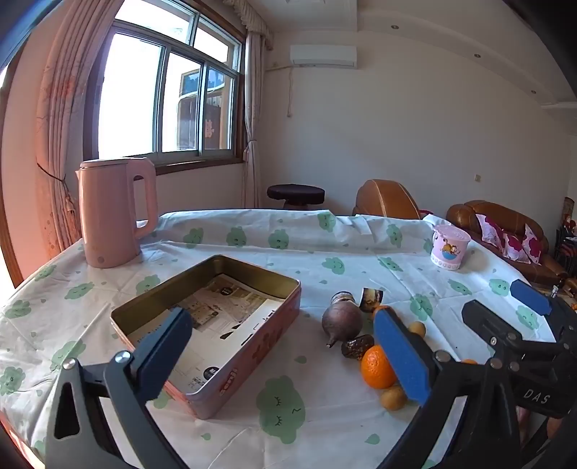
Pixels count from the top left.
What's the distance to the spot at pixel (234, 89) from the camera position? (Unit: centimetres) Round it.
191 cm
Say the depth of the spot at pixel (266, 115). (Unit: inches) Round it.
93 in
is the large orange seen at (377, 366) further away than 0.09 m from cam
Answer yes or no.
Yes
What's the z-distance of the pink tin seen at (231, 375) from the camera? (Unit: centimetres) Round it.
16 cm
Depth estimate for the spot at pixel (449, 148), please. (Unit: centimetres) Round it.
188 cm
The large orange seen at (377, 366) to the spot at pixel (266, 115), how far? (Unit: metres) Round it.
2.80 m
